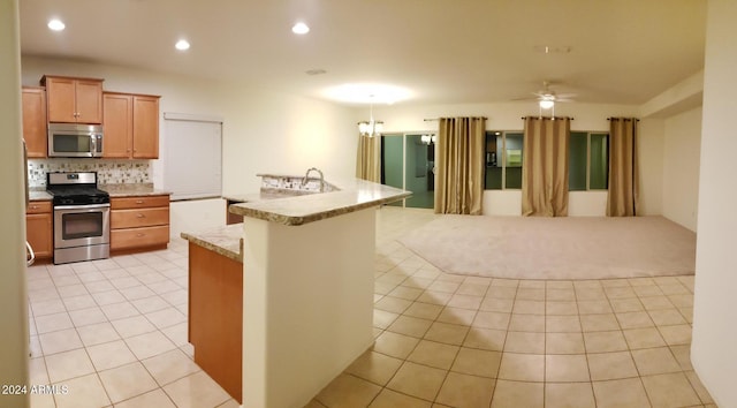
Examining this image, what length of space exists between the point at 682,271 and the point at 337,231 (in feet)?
14.6

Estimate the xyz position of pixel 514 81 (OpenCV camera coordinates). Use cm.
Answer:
(232, -195, 648)

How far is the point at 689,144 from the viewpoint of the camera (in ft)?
25.5

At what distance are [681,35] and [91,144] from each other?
6891 mm

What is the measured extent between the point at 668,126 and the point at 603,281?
6443 millimetres

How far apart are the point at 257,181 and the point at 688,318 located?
657cm

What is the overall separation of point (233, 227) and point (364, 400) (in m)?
1.38

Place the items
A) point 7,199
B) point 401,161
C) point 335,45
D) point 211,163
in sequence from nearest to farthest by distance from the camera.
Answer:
point 7,199 < point 335,45 < point 211,163 < point 401,161

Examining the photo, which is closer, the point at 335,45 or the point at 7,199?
the point at 7,199

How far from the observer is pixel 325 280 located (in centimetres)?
222

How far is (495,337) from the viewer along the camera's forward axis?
118 inches

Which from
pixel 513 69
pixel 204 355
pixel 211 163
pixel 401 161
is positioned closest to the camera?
pixel 204 355

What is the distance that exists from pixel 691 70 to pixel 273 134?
6743 millimetres

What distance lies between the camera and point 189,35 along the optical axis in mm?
4348

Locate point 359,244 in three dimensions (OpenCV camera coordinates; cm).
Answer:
(-5, 26, 255)

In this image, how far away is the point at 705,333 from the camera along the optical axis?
235 cm

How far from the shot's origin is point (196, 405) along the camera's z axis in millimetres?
2117

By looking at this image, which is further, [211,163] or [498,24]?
[211,163]

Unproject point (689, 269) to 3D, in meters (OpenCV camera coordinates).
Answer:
(3.72, 0.75, 4.73)

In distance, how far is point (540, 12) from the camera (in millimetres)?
3551

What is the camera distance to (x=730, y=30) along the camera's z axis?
2.11m

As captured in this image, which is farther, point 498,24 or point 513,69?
point 513,69

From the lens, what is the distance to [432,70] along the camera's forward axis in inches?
231
